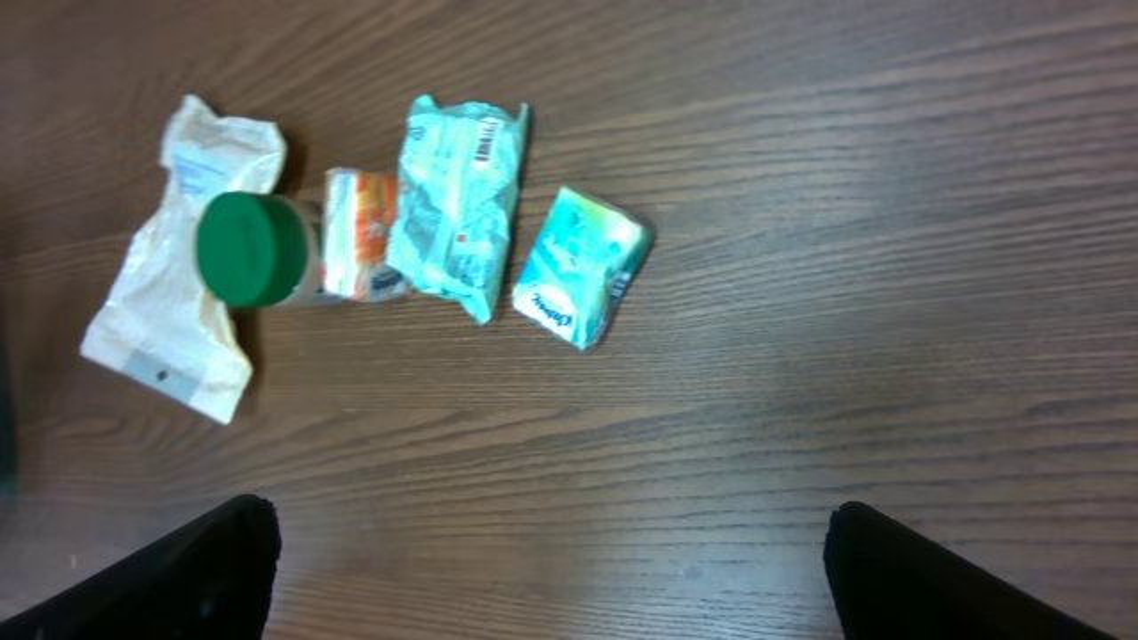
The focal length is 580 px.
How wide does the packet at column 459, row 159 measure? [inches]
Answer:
Probably around 2.6 inches.
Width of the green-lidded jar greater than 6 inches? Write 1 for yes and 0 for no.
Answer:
0
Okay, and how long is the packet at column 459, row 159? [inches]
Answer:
Best guess, 4.7 inches.
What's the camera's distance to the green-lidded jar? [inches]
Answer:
Roughly 12.6 inches from the viewpoint.
